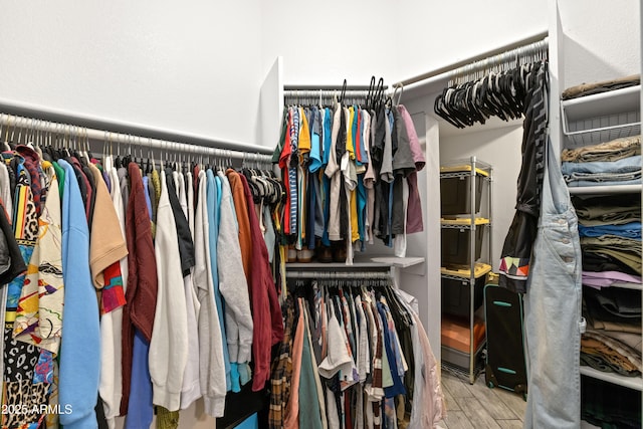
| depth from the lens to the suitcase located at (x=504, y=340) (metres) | 2.5 |
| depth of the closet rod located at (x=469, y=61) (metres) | 1.7 |
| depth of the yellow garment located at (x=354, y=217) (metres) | 1.8 |
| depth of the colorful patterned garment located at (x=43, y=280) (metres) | 1.1 |
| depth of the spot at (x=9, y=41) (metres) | 1.3 |
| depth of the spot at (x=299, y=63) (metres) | 2.3 |
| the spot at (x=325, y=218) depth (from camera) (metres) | 1.8 |
